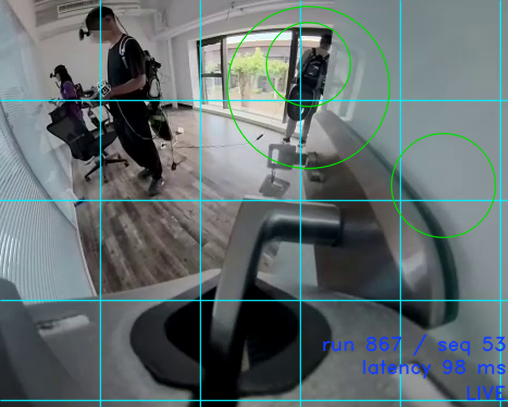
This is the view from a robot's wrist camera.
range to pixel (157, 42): 2.36 m
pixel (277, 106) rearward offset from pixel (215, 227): 1.37 m
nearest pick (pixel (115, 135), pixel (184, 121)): pixel (115, 135)
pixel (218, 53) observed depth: 2.47 m
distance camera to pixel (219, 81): 2.87 m
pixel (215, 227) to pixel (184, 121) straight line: 2.58 m
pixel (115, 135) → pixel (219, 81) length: 2.53 m
